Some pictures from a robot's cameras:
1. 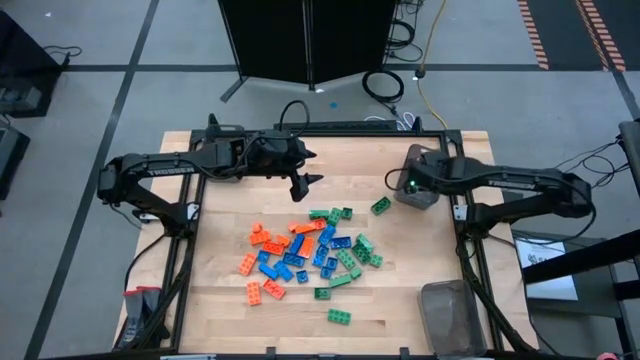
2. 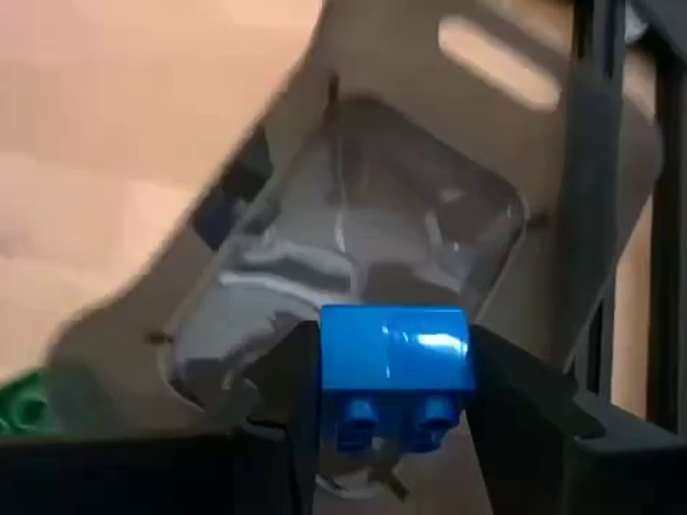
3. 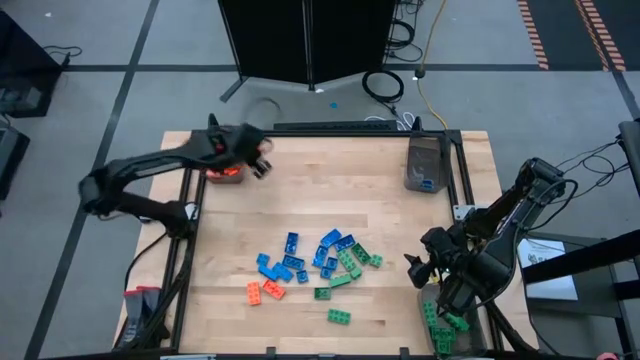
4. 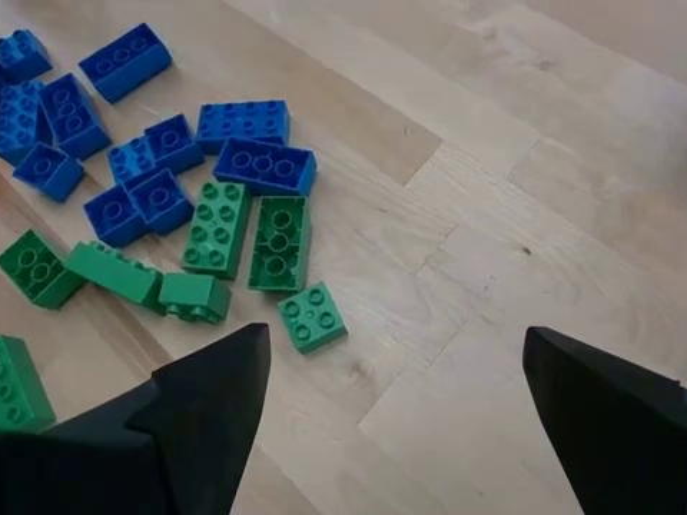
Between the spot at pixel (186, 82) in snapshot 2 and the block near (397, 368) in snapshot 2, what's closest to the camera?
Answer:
The block near (397, 368) in snapshot 2.
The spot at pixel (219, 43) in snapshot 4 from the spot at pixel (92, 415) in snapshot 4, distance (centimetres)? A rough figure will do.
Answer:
40cm.
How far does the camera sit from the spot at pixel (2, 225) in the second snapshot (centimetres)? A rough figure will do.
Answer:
21cm.
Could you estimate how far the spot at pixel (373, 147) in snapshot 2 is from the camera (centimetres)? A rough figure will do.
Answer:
24cm.
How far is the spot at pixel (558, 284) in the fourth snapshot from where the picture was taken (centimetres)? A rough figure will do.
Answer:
28cm.
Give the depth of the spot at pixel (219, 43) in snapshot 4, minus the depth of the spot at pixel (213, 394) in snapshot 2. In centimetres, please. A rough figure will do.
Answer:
19cm.
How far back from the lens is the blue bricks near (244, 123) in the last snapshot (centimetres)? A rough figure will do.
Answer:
34cm.
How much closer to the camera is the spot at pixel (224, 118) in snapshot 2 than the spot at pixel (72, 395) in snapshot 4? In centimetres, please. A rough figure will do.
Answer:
6cm.
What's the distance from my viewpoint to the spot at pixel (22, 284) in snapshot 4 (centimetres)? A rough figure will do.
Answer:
31cm.
